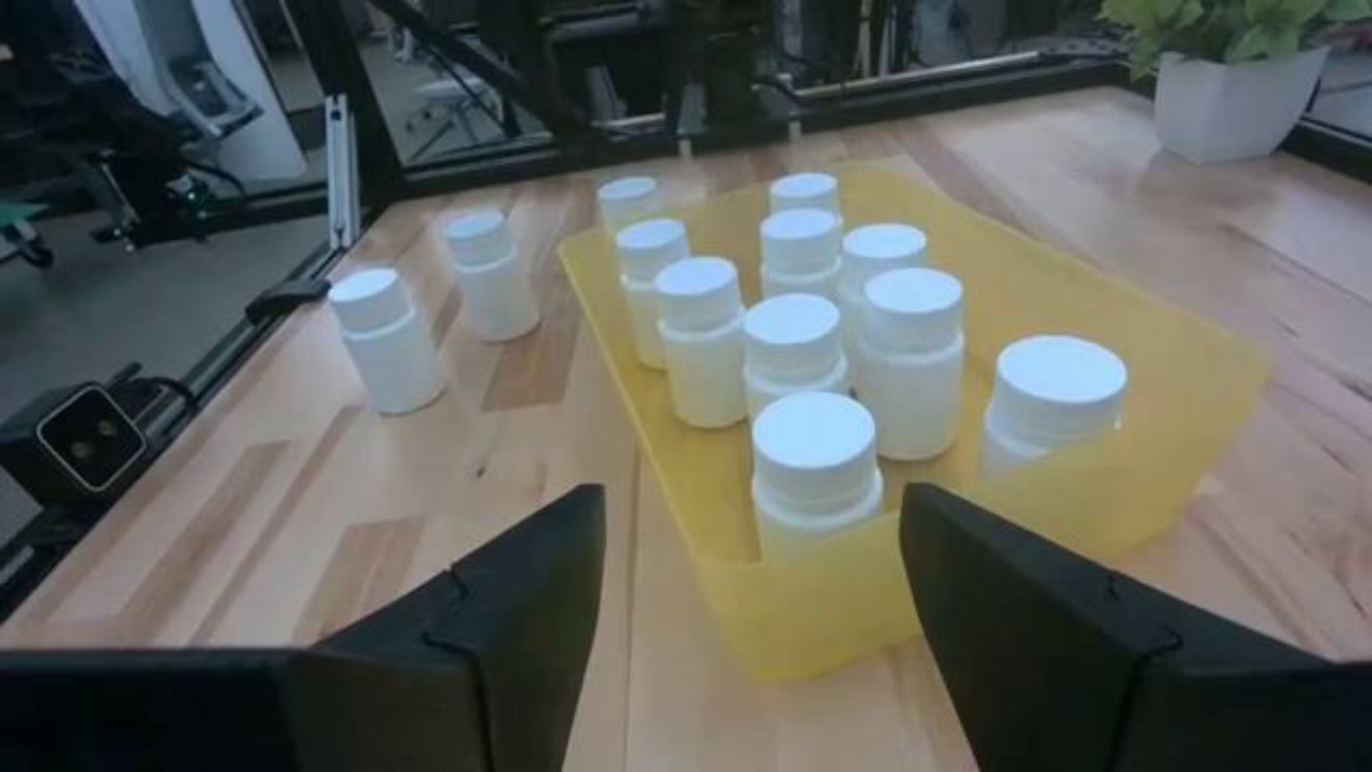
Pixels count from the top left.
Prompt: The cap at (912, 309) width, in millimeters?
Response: 34 mm

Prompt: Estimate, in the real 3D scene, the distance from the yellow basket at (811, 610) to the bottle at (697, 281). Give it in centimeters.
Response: 15.0 cm

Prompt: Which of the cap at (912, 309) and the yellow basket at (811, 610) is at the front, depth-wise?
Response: the yellow basket

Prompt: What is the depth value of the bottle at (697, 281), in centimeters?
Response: 29.4 cm

